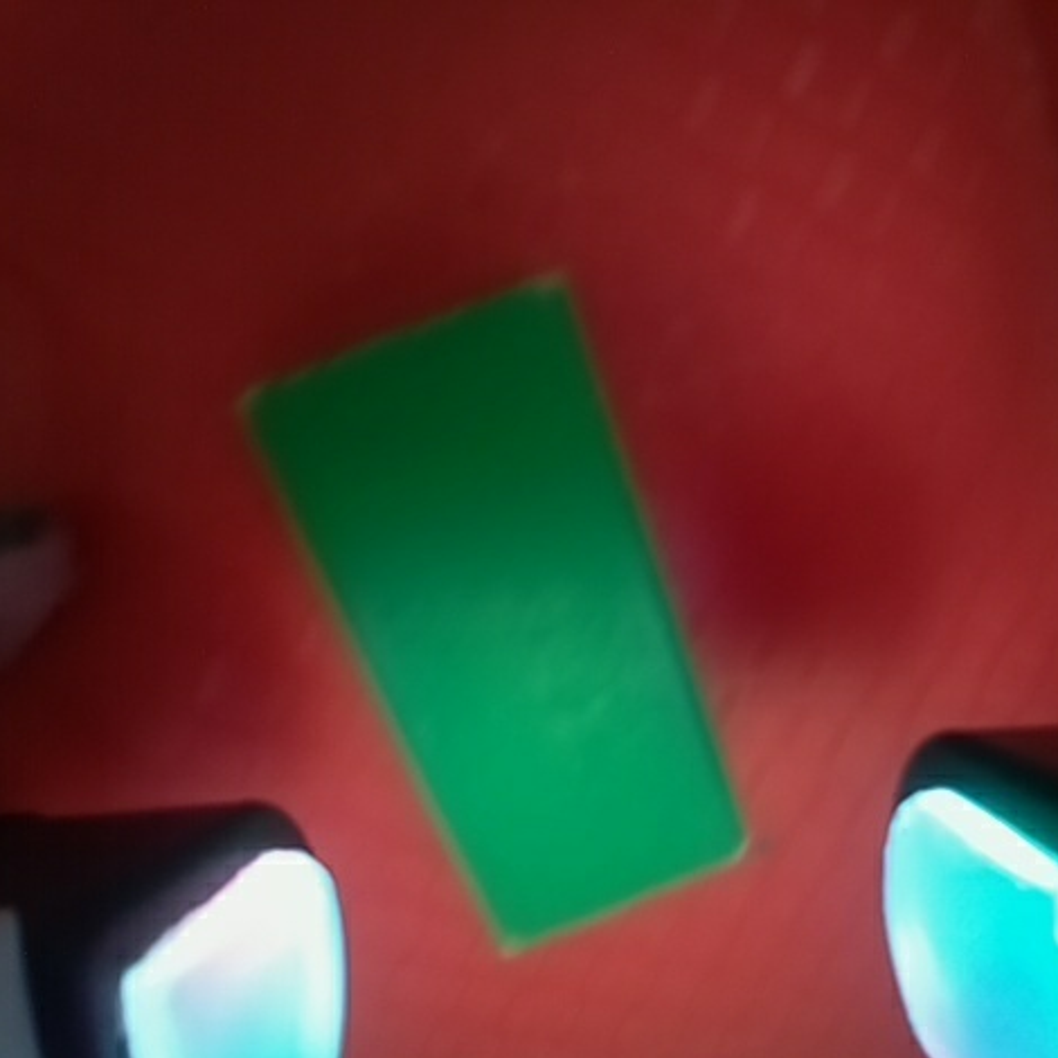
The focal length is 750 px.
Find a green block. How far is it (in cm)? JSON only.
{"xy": [494, 604], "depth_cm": 8.1}
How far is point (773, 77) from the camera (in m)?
0.082
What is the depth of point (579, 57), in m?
0.078
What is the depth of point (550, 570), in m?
0.081
